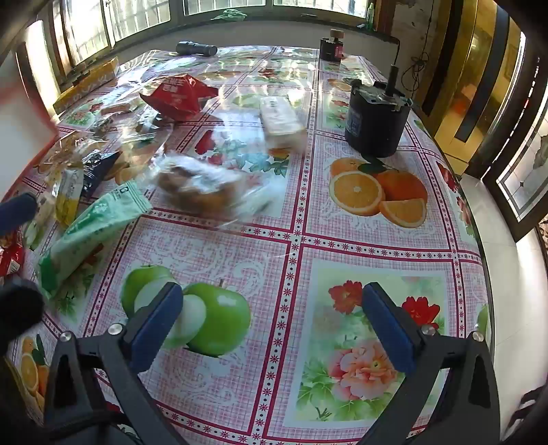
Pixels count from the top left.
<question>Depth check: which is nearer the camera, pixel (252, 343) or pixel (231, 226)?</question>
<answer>pixel (252, 343)</answer>
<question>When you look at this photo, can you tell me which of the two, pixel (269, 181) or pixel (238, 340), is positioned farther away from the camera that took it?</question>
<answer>pixel (269, 181)</answer>
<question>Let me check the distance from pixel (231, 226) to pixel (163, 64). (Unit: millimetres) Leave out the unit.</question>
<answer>533</answer>
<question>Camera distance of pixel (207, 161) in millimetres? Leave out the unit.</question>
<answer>172</answer>
